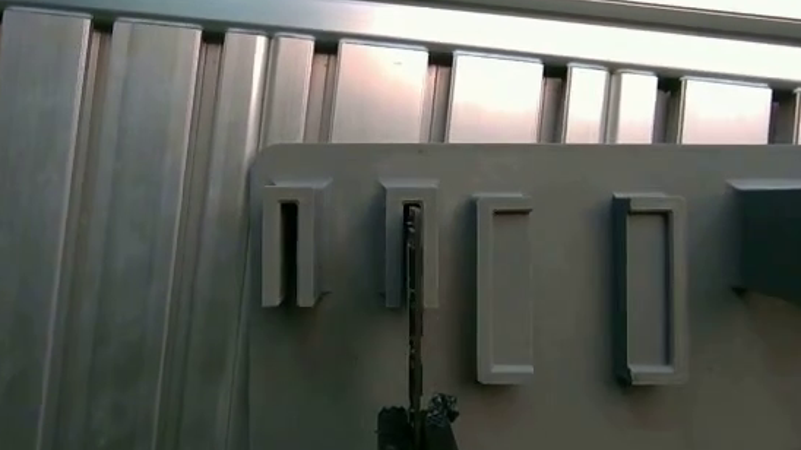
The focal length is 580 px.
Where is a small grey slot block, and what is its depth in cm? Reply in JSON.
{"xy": [651, 243], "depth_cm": 18.1}
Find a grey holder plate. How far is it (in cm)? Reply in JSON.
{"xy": [598, 346], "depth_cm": 18.9}
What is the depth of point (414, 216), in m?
0.175
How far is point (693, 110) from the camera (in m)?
0.197
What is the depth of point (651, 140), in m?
0.197
